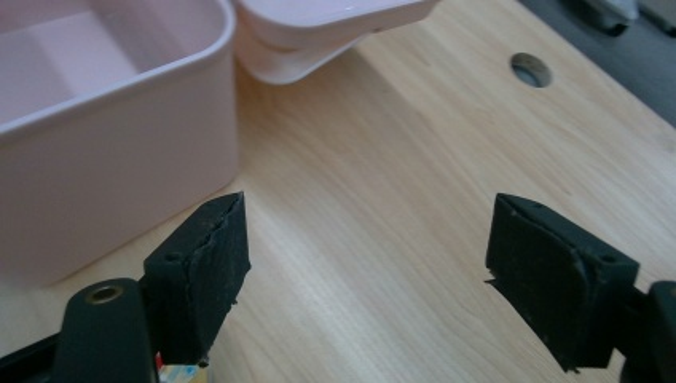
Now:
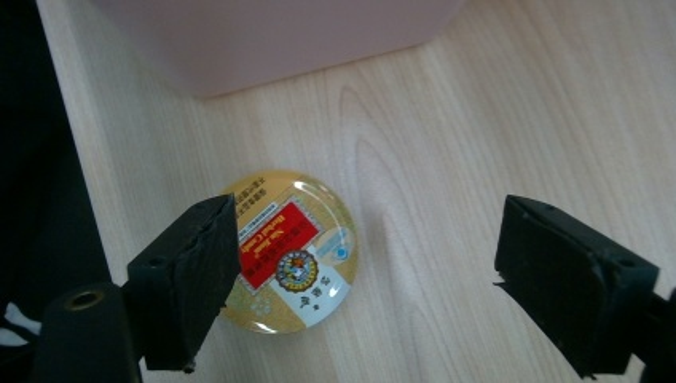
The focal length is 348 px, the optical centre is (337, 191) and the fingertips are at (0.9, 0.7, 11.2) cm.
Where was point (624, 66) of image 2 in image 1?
[378, 153]
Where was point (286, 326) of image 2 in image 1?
out of view
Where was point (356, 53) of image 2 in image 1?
[179, 202]
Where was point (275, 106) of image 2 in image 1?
[118, 268]
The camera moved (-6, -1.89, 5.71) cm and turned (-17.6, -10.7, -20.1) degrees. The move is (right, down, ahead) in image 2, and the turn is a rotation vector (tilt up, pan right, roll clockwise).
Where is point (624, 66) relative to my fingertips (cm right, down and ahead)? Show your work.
In image 1: (378, 153)
Lens distortion: small
Without the rotation = (378, 153) rotated by (17.6, 10.7, 20.1) degrees = (484, 67)
Parallax in x = 484 - 624 = -140 px
Pixels from centre = 484 - 337 = 147 px
Depth = (focal length × move right - pixels from centre × move ahead) / parallax = (348 × (-6) - 147 × 5.71) / (-140) = (-2088 - 839.37) / (-140) = -2927.37 / (-140) = 20.9 cm
Right of the camera ≈ 17.4 cm
Down from the camera ≈ -7.6 cm
Offset = (right, down, depth) - fingertips = (17.4, -7.6, 20.9) - (0.9, 0.7, 11.2) = (16.5, -8.3, 9.7) cm
Between the fingers? no
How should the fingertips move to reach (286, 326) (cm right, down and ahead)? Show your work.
In image 1: out of view, so can't triangulate
Depth ≈ 14.6 cm
Right of the camera = (x - centre x) × depth / focal length = (286 - 337) × 14.6 / 348 = -2.1 cm
Down from the camera = (y - centre y) × depth / focal length = (326 - 191) × 14.6 / 348 = 5.7 cm
Offset = (right, down, depth) - fingertips = (-2.1, 5.7, 14.6) - (0.9, 0.7, 11.2) = (-3.0, 5.0, 3.4) cm
Between the fingers? no
